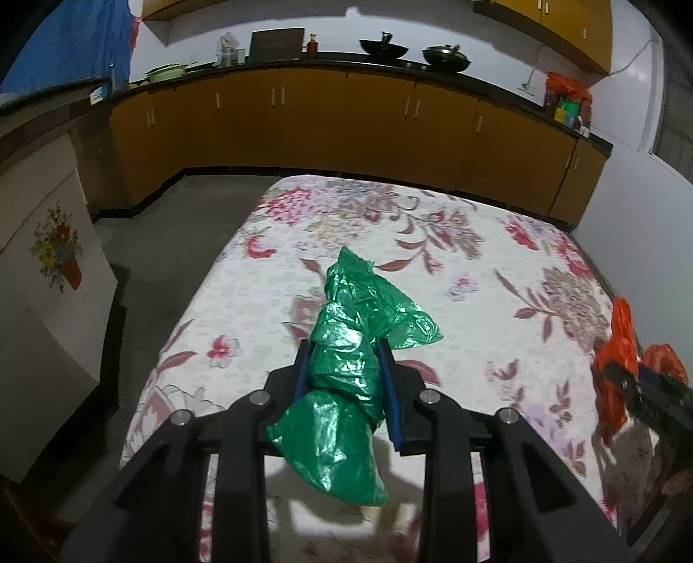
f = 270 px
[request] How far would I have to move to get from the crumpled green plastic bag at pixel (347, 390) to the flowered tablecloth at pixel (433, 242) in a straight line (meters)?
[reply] 0.256 meters
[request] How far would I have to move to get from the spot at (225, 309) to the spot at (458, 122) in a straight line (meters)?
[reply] 1.567 meters
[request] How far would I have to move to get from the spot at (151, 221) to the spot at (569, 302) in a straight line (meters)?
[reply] 1.684 meters
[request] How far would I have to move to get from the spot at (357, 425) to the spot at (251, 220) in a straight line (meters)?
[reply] 0.287 meters
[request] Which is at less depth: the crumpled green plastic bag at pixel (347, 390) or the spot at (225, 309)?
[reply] The crumpled green plastic bag at pixel (347, 390)
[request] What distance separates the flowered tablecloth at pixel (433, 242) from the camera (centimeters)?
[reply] 30.2 centimeters
